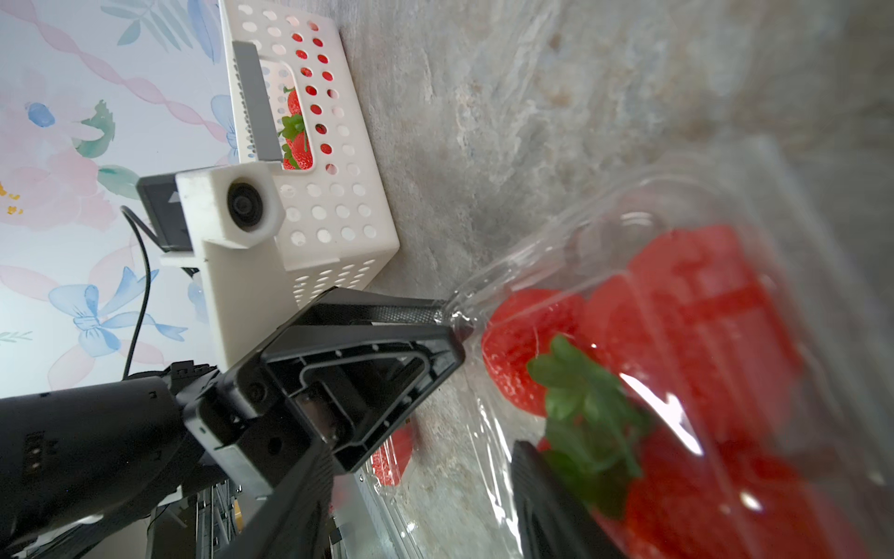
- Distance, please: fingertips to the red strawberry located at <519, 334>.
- About 45 millimeters.
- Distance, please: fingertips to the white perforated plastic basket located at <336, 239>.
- About 142 millimeters.
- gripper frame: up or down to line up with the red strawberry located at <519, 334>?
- Up.
